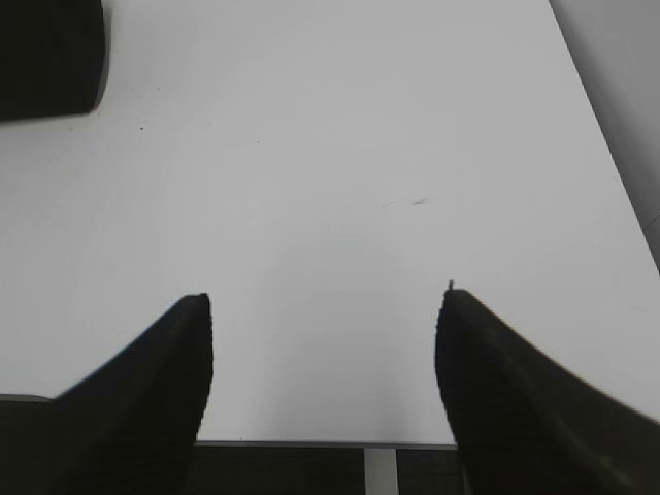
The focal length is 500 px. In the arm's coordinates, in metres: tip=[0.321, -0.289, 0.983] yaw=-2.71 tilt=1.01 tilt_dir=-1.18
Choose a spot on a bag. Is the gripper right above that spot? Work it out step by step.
Bag: at (52, 58)
Going straight down, the gripper lands at: (302, 467)
Offset right in the image ≈ -0.186 m
Offset up in the image ≈ 0.270 m
Image right, in the arm's axes = (cos(yaw), sin(yaw)) = (cos(-2.71), sin(-2.71)) = (-0.908, -0.418)
Image up, in the arm's axes = (-sin(yaw), cos(yaw)) = (0.418, -0.908)
Move = offset right × image right + offset up × image up = -0.186 × (-0.908, -0.418) + 0.270 × (0.418, -0.908) = (0.282, -0.167) m
Target = tip + move = (0.321, -0.289) + (0.282, -0.167) = (0.603, -0.456) m
Length of the move = √(0.282² + (-0.167)²) = 0.328 m
Lined up (within 0.02 m)? 0.328 ≥ 0.02, so no
